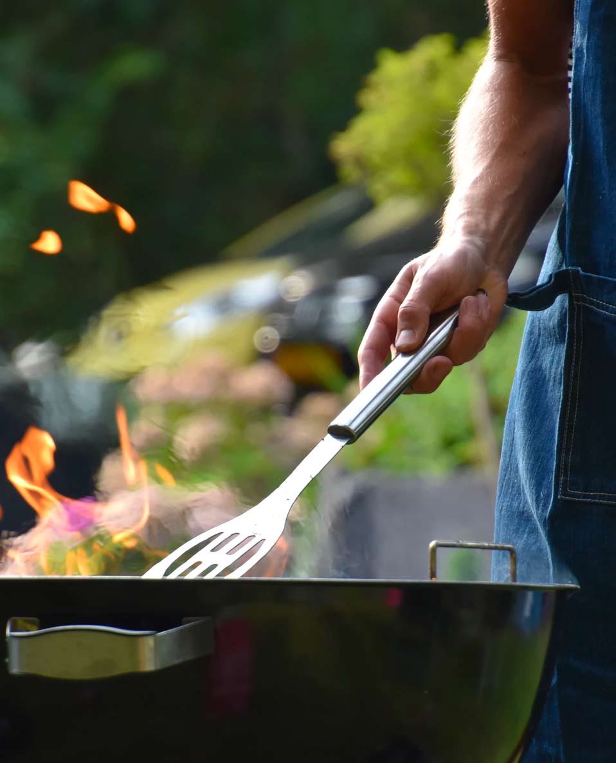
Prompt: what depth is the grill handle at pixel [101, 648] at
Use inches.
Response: Its depth is about 44.3 in.

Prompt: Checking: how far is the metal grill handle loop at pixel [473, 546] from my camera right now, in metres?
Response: That's 1.258 m.

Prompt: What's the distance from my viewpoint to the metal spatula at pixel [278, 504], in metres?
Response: Looks like 1.303 m.

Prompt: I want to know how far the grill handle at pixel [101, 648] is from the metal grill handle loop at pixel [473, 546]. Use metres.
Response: Approximately 0.307 m.

